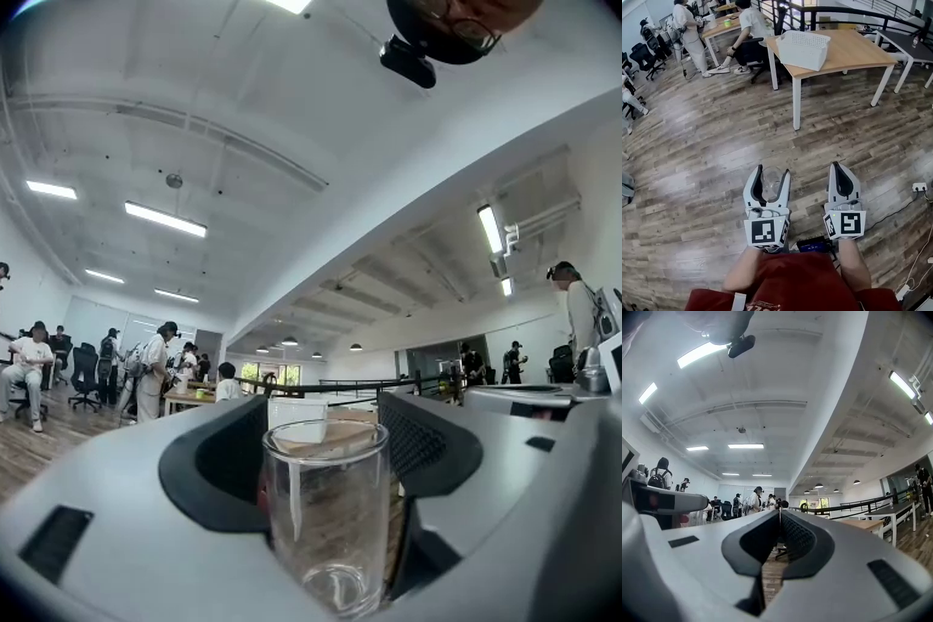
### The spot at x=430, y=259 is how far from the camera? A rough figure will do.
3.5 m

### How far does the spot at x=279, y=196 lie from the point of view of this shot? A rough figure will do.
2.7 m

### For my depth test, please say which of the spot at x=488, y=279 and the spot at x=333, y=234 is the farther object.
the spot at x=488, y=279

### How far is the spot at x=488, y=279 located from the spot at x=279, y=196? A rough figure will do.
6.0 m

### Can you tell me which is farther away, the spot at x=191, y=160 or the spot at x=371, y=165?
the spot at x=191, y=160

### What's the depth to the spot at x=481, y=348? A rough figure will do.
4.8 m

